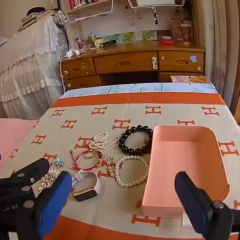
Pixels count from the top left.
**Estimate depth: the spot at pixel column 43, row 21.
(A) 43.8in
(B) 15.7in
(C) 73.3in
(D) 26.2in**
(A)

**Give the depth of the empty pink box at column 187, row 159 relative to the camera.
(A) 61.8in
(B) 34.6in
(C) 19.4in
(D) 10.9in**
(D)

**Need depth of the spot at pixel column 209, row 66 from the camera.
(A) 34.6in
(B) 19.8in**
(A)

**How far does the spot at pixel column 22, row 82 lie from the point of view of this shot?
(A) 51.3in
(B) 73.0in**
(A)

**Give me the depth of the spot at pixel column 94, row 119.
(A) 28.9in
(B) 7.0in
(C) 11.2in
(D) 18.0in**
(D)

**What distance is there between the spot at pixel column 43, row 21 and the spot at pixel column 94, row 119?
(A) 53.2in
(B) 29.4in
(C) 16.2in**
(A)

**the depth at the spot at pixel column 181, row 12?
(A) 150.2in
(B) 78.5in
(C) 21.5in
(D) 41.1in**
(D)

